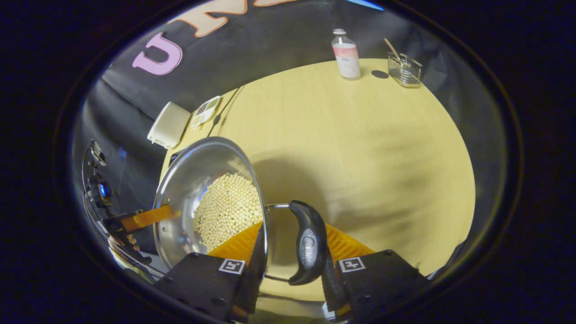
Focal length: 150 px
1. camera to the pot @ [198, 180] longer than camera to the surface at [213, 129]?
no
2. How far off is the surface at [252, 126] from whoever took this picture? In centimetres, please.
That's 38.3 centimetres.
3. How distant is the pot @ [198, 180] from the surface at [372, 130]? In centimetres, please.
Roughly 35.8 centimetres.
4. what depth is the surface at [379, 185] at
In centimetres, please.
Estimated at 21.2 centimetres.
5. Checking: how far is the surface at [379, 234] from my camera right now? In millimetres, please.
Around 179 millimetres.
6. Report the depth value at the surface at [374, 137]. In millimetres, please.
It's roughly 246 millimetres from the lens.
